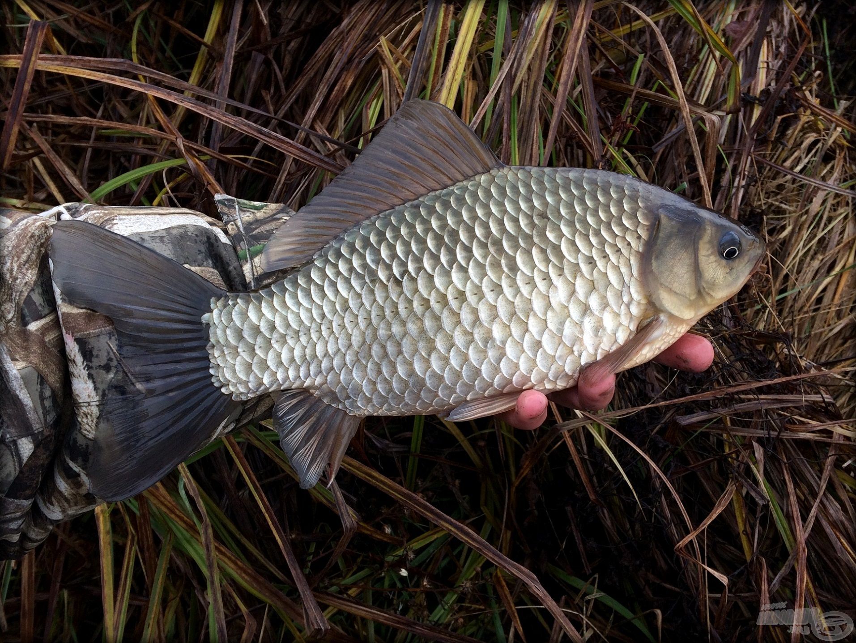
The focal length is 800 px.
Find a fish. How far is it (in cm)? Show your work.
Location: (399, 300)
Endpoints: (117, 357), (748, 228)
Size in the image = sqrt((748 - 117)^2 + (357 - 228)^2) = 644 px
True size: about 25.5 cm
Depth = focal length * true size / size in the image = 800 * 25.5 / 644 = 31.7 cm
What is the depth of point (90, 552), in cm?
45.3
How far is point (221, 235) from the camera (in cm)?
36.8
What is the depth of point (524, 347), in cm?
31.1
